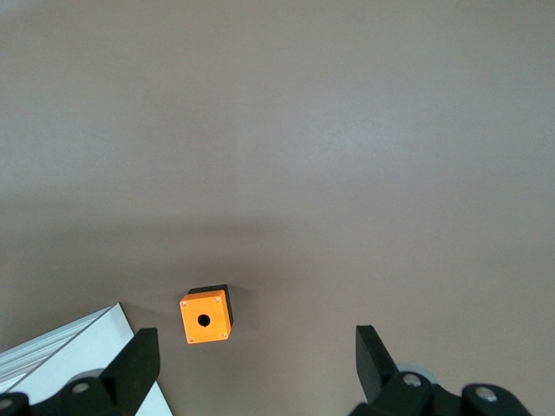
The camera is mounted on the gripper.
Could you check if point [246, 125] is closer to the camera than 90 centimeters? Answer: yes
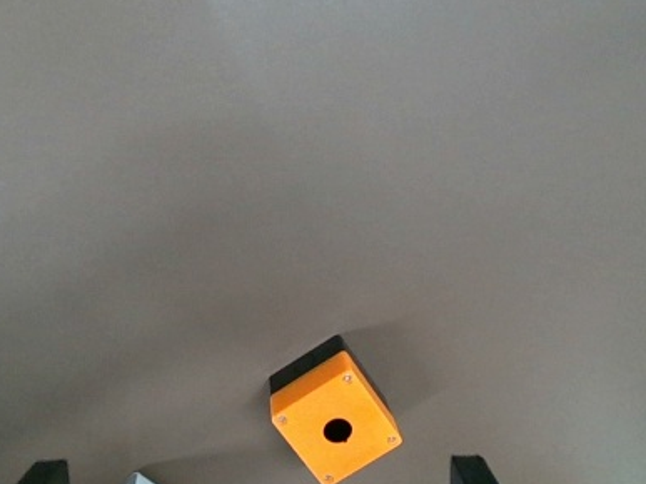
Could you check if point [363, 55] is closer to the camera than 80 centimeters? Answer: yes
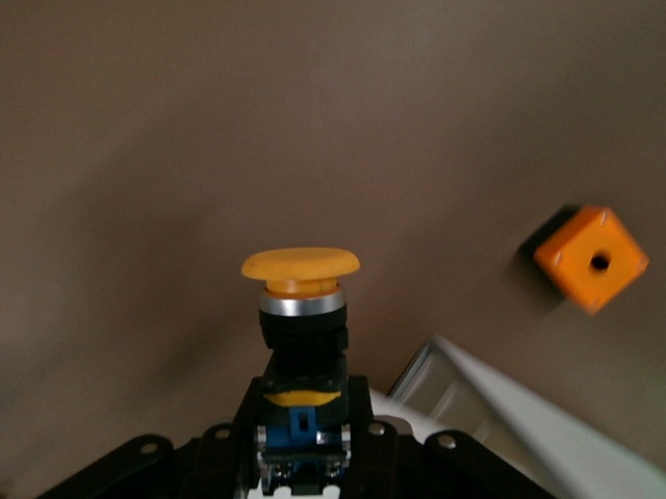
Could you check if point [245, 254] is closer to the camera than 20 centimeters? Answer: no
